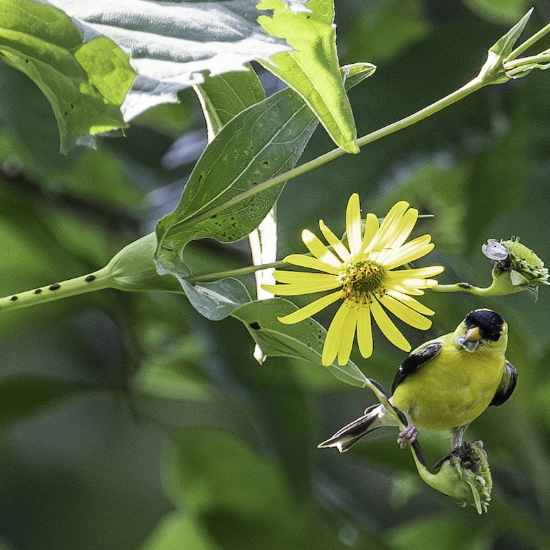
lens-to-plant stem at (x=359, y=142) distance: 739mm
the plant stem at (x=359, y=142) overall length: 167mm
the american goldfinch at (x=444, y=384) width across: 47mm
